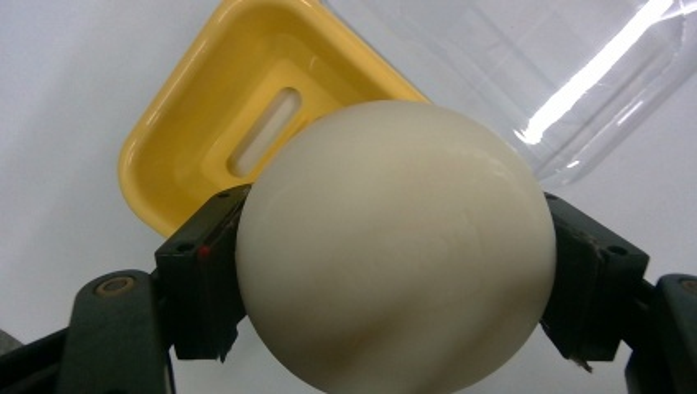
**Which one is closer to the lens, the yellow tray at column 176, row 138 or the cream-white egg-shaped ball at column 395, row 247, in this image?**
cream-white egg-shaped ball

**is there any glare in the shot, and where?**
yes, bright glare on the clear plastic

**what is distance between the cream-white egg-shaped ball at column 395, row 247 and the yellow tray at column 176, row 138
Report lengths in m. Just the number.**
0.10

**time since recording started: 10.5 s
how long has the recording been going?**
it's been going for 10.5 s.

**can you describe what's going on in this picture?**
a black gripper is holding a smooth, cream-white round object close to the camera. behind it are a yellow tray with a slot in its base and a clear plastic container, both on a pale surface.

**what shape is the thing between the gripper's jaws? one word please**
round

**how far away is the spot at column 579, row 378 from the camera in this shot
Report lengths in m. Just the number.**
0.17

